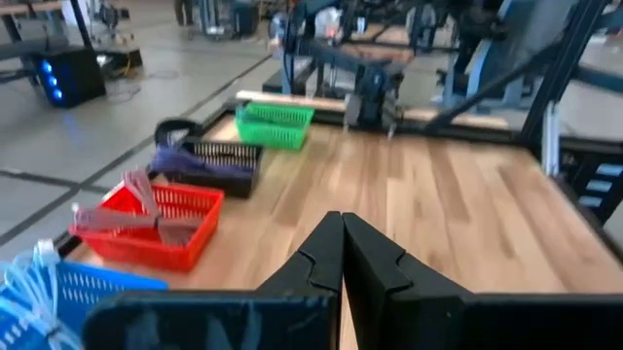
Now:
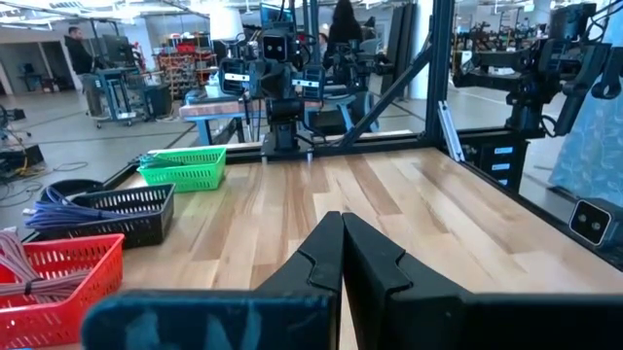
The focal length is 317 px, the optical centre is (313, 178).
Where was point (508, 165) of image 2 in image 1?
[608, 187]
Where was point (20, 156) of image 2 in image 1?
[125, 58]
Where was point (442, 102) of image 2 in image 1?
[553, 104]
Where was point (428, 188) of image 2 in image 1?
[505, 199]
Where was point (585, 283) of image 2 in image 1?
out of view
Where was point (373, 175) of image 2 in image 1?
[451, 170]
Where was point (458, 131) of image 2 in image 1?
[562, 138]
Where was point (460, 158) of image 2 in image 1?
[552, 172]
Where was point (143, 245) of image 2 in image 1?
[233, 196]
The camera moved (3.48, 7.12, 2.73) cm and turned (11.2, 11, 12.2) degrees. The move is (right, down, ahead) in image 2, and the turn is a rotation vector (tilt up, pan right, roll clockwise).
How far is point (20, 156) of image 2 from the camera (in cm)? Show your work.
Same point in image 1: (125, 58)
Lens distortion: small
Without the rotation = (125, 58) rotated by (-11.2, -11, -12.2) degrees = (25, 165)
Parallax in y = 165 - 156 = 9 px, too small to triangulate
Estimated depth ≈ 337.4 cm
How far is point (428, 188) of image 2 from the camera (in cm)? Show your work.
Same point in image 1: (505, 199)
Lens distortion: small
Without the rotation = (505, 199) rotated by (-11.2, -11, -12.2) degrees = (439, 225)
Parallax in y = 225 - 188 = 37 px
Pixels from centre = 225 - 178 = 47 px
Depth = (focal length * move down - pixels from centre * move ahead) / parallax = (317 * 7.12 - 47 * 2.73) / 37 = (2257.04 - 128.31) / 37 = 2128.73 / 37 = 57.5 cm
